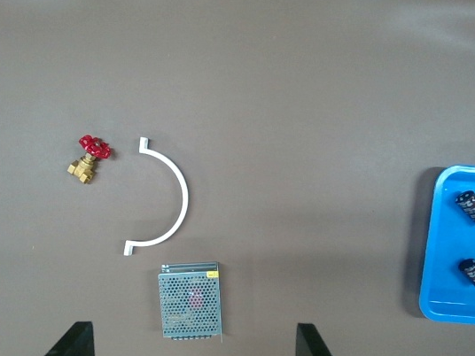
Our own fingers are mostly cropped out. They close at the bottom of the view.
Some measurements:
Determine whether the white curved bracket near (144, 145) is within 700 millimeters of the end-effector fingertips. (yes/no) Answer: Yes.
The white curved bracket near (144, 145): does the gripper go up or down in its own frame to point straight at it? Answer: Up.
